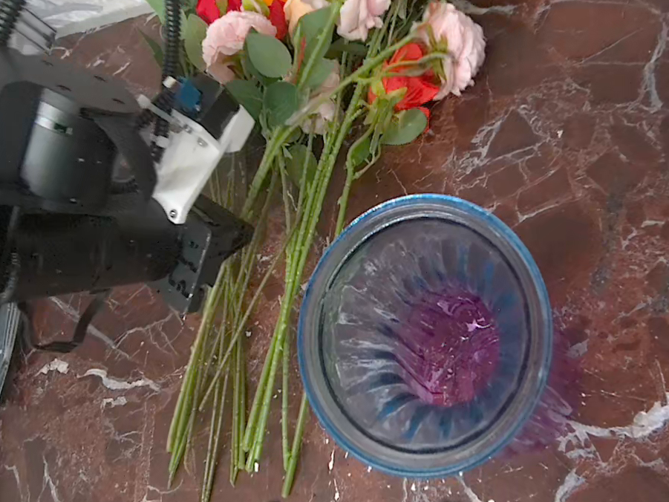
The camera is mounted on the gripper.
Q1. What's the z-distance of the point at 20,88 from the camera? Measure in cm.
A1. 24.0

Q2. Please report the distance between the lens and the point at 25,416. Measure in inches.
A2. 23.8

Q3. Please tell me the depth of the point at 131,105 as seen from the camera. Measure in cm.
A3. 27.9

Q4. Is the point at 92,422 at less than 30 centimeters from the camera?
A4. No

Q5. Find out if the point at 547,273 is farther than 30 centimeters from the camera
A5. Yes

